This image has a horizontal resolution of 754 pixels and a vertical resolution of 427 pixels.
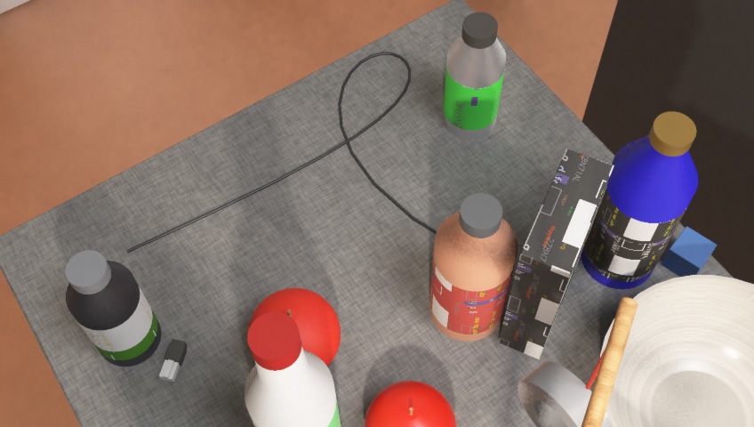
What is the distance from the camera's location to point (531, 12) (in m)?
2.117

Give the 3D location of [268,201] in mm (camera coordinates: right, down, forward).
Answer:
(-100, -11, 846)

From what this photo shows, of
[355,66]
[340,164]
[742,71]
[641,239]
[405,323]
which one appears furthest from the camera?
[742,71]

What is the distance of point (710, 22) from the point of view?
1.079 meters

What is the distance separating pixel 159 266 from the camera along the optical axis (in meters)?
0.814

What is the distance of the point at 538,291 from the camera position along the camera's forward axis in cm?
66.6

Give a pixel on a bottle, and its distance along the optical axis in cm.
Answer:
[287, 378], 55.0 cm

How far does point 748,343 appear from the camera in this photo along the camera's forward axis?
74.1 centimetres

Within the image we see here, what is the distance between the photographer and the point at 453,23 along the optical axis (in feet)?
3.125

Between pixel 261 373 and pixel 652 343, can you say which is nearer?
pixel 261 373

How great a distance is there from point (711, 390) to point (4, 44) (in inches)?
72.30

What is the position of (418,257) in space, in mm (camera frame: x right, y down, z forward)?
(37, 39, 814)

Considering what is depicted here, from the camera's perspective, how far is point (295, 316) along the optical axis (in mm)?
711

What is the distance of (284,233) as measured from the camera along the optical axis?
0.828 meters

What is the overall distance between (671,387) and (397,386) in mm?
230

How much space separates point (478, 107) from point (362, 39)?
1291 mm

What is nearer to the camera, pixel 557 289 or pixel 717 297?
pixel 557 289

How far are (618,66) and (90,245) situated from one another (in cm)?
78.9
